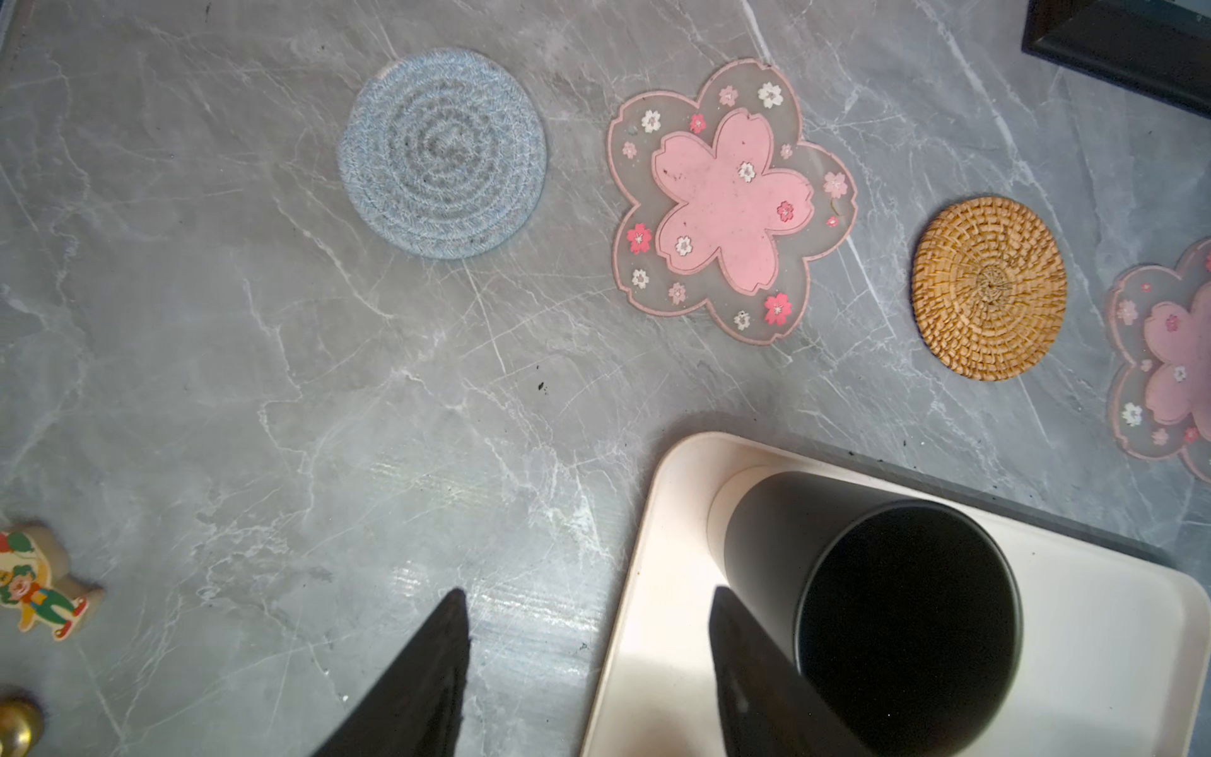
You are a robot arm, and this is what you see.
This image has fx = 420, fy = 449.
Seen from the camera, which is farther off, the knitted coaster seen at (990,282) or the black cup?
The knitted coaster.

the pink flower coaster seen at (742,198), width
5.4 inches.

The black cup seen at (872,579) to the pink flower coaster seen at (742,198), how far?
8.0 inches.

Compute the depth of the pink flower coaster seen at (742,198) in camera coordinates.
9.8 inches.

